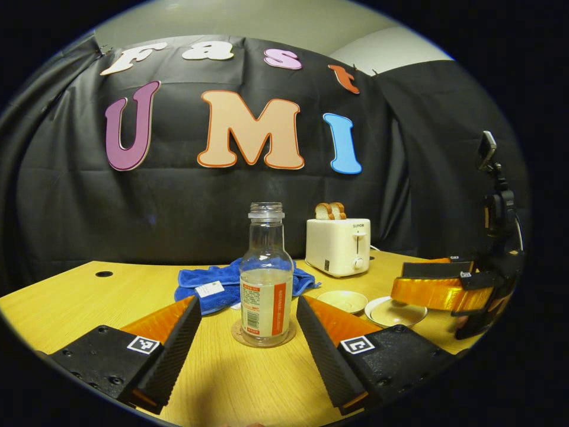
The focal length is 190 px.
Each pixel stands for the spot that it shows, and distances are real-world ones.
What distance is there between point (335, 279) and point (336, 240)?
107 millimetres

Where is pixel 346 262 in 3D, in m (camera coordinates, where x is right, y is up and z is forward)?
(0.150, -0.128, 0.420)

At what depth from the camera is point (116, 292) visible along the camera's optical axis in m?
0.236

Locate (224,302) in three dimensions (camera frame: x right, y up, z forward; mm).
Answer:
(-93, -166, 268)

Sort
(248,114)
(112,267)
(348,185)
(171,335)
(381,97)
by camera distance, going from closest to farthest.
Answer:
1. (171,335)
2. (112,267)
3. (248,114)
4. (348,185)
5. (381,97)

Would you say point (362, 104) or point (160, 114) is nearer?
point (160, 114)

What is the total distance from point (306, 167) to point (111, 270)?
711mm

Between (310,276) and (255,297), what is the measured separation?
236mm

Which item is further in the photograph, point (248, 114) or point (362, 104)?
point (362, 104)

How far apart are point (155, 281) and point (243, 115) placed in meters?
0.601

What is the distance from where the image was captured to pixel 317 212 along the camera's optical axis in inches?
22.79

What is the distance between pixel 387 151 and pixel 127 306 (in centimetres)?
116.4

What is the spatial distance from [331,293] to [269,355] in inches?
7.15

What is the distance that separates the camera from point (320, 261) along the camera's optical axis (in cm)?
48.7

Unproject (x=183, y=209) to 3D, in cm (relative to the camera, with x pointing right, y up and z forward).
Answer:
(-27.7, 1.3, 46.9)

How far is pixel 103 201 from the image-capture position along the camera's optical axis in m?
0.363

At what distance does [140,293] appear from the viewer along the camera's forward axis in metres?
0.261

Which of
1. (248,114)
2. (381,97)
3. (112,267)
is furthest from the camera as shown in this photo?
(381,97)

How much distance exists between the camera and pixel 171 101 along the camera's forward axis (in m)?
0.429

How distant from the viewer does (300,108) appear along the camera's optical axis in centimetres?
62.6

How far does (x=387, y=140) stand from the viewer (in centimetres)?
85.1

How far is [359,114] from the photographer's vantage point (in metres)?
0.773
